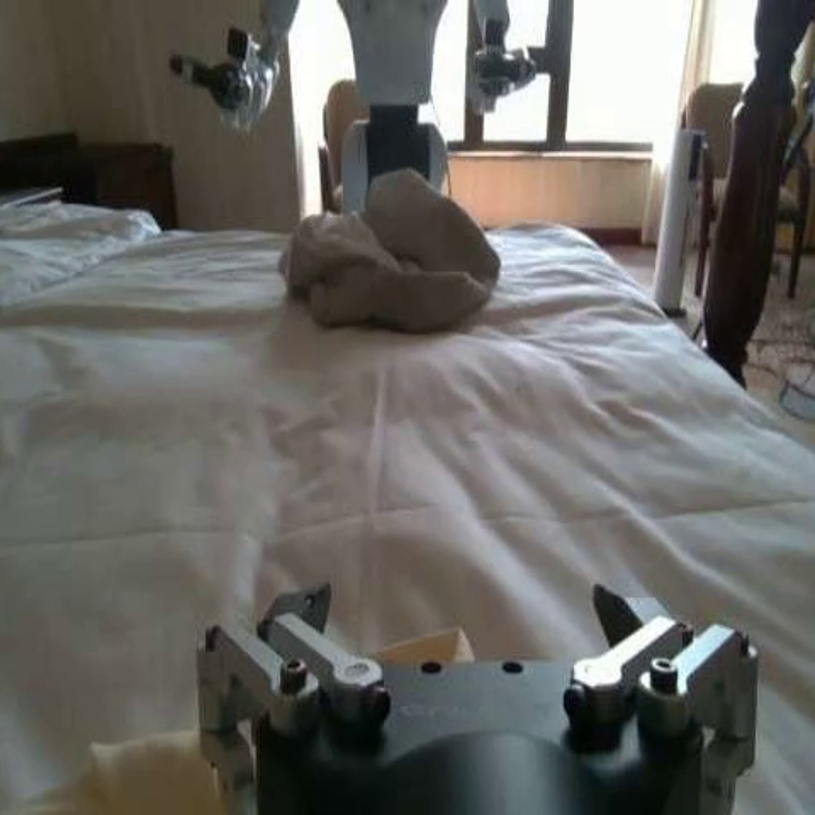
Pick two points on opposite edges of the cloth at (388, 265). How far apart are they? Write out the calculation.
Physical size ≈ 29.1 cm
Endpoints: (311, 310), (472, 219)
Apparent size = √((472 − 311)² + (310 − 219)²) = 185 px
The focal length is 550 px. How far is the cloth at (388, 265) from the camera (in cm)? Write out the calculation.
Distance from the camera = focal length × physical size ÷ apparent size = 550 × 29.1 ÷ 185 = 86.5 cm
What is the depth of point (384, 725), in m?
0.121
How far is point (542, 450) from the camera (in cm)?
49.8
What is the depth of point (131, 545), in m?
0.406
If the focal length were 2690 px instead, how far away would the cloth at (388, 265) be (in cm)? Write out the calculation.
Distance from the camera = focal length × physical size ÷ apparent size = 2690 × 29.1 ÷ 185 = 423.1 cm
